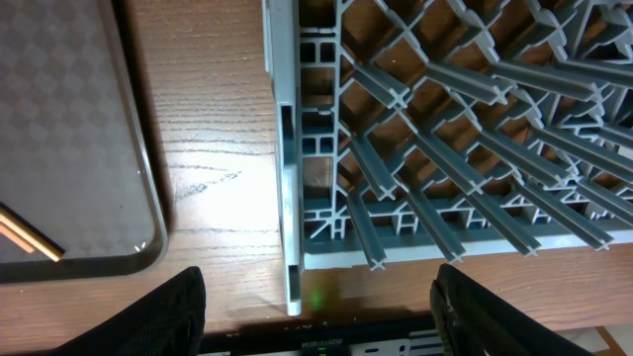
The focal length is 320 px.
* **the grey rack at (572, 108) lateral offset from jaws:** right 8.0in
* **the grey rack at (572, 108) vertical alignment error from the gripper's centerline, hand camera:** up 0.6in
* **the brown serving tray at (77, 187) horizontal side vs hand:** left
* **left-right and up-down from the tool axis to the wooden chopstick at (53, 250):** left 8.9in, down 4.0in
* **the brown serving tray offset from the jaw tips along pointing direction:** 6.1in
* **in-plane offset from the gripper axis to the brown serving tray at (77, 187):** left 7.5in, down 1.7in
